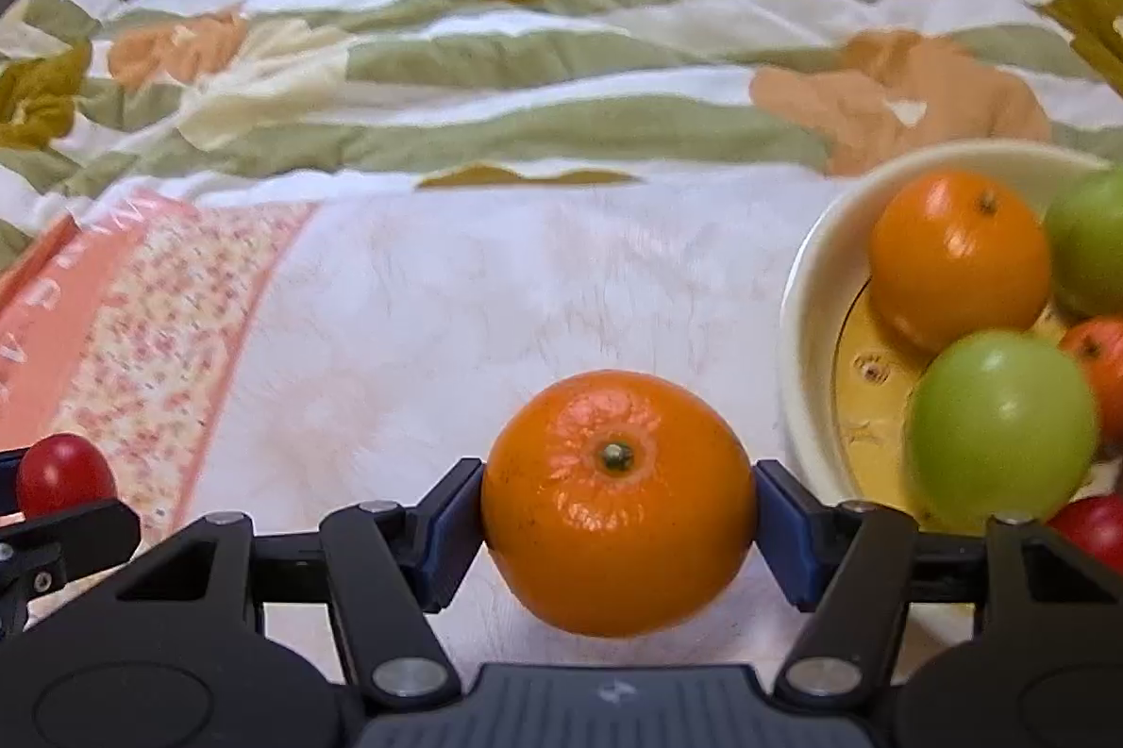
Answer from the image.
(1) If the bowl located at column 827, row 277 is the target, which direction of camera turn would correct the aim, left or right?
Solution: right
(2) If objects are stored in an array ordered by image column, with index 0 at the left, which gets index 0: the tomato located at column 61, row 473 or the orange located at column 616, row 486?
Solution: the tomato
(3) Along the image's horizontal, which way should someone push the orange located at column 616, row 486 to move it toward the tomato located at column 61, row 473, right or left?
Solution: left
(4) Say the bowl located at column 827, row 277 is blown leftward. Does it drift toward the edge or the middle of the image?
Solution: the middle
